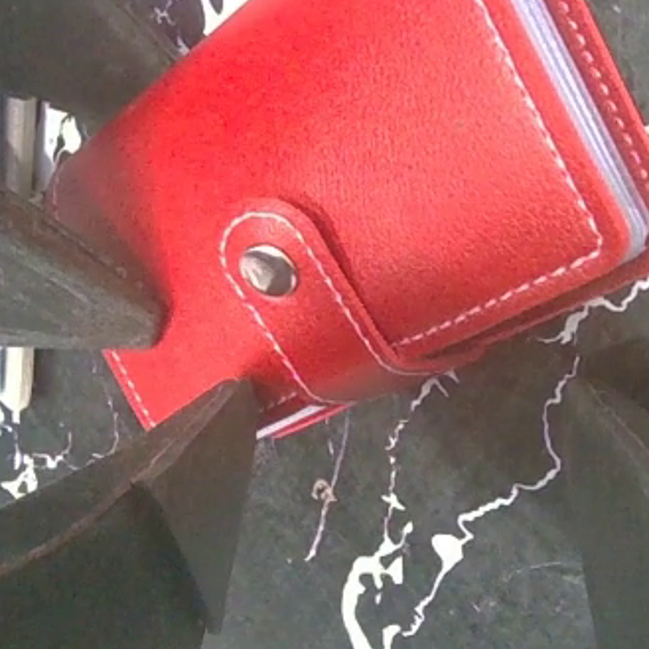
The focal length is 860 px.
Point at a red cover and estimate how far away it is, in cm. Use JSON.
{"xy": [356, 139], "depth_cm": 12.6}
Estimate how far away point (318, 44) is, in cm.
12.6
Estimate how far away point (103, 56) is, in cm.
17.0
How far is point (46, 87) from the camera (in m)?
0.176
